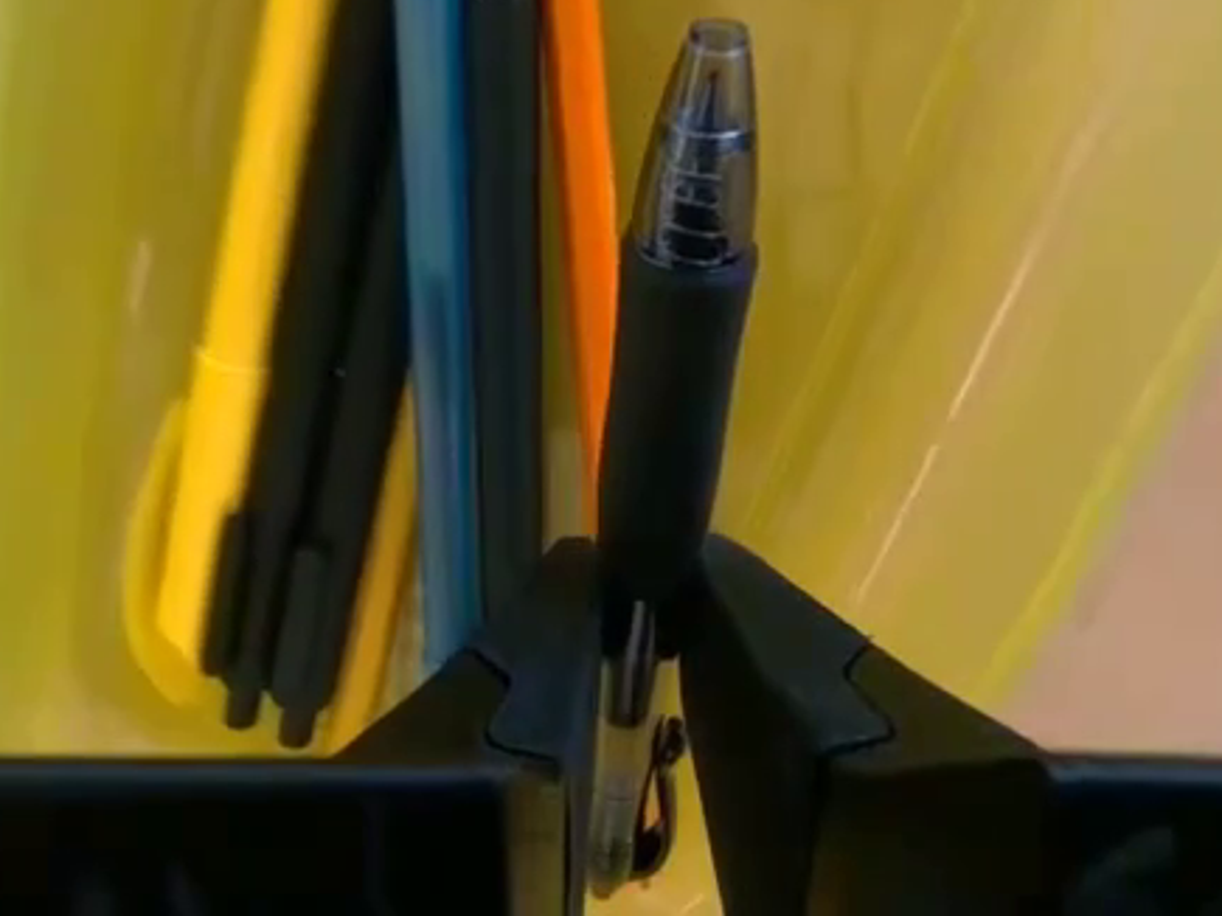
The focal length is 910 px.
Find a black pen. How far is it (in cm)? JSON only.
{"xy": [689, 243], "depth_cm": 7.8}
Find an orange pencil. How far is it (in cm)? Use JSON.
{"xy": [571, 74], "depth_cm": 11.7}
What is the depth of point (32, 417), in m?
0.143
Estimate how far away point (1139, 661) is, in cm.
16.1
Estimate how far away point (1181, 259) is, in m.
0.139
